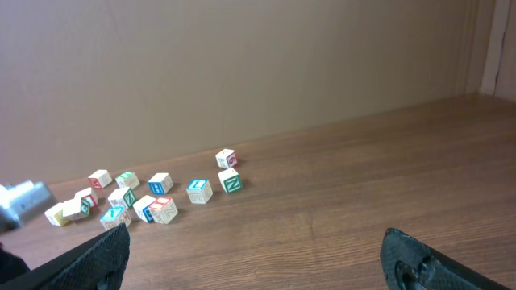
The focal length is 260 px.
Could you check whether the gripper is right or left of the airplane cube at (160, 182) in this image?
right

With the gripper held still, toward which side of the image should the pale wooden cube at (164, 209) be moved to come in line with it?
right

If we drive the gripper forward 60 cm, do the fingertips stop short of the point where they'd be even with the pale wooden cube at (164, 209)?
No.

